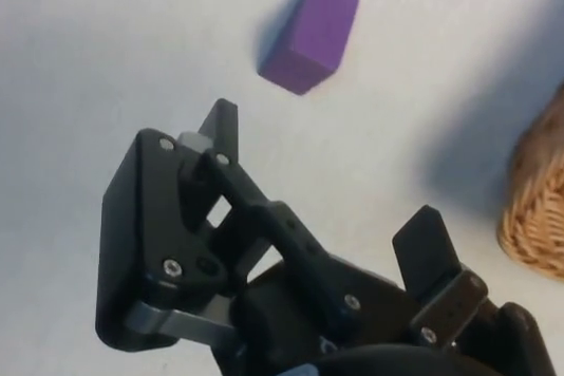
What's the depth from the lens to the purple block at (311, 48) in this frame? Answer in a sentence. The purple block at (311, 48) sits about 0.324 m away.
